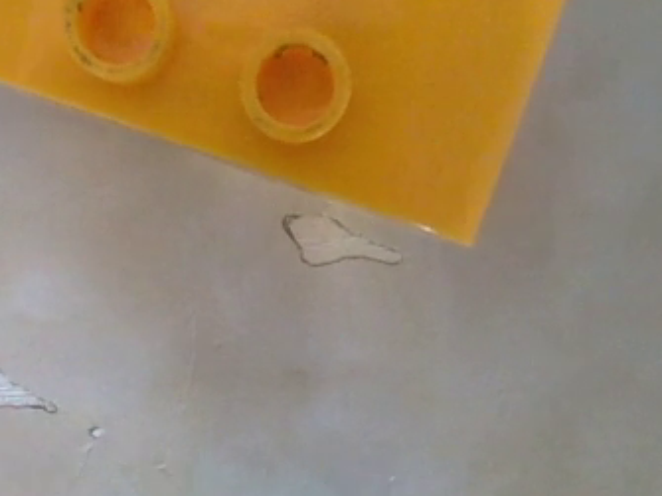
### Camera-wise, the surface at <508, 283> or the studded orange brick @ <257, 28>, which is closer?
The studded orange brick @ <257, 28> is closer to the camera.

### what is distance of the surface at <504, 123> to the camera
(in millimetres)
Around 82 millimetres.

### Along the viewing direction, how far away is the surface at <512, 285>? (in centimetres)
It's roughly 11.3 centimetres from the lens.

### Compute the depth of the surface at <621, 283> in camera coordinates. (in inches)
It's about 4.5 inches away.

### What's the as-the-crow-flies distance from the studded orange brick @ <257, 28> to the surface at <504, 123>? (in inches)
Close to 1.1 inches.

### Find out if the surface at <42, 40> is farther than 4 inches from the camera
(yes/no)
no

